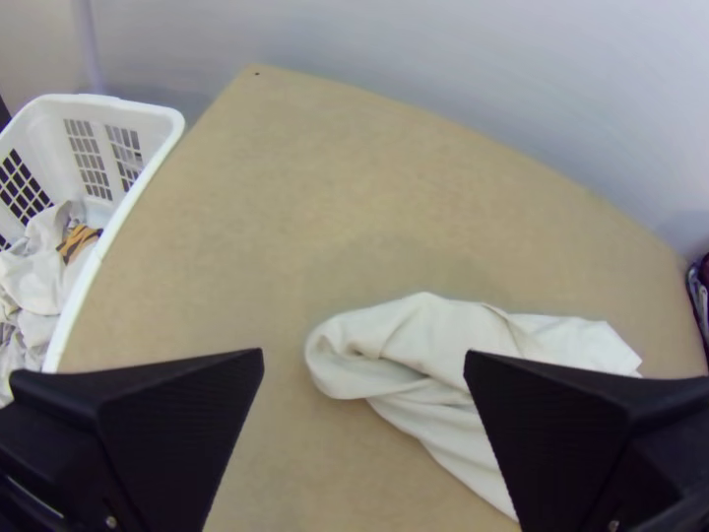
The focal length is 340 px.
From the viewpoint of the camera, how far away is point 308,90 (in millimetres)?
424

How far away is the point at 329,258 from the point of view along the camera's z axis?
315 millimetres

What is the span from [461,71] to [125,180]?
0.582 meters

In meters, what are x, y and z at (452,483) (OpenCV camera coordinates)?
(0.084, 0.188, 0.243)

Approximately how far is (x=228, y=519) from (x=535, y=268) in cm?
40.6

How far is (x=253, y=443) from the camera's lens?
23.1 centimetres

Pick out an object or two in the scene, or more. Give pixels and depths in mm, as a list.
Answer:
- shirt [426, 344]: 237 mm
- white basket [135, 186]: 313 mm

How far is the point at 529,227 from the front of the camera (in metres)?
0.392

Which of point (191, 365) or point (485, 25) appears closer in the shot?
point (191, 365)

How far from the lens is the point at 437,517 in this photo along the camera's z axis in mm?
226

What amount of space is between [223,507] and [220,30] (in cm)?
62.9

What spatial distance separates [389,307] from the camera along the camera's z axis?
0.240 metres

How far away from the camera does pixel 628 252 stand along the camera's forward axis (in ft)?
1.411

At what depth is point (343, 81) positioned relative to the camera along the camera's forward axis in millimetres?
486

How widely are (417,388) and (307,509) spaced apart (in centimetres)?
13.2

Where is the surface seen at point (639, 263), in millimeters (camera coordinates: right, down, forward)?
(485, -7, 428)

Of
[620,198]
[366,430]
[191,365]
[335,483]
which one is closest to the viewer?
[191,365]

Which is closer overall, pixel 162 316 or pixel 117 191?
pixel 162 316
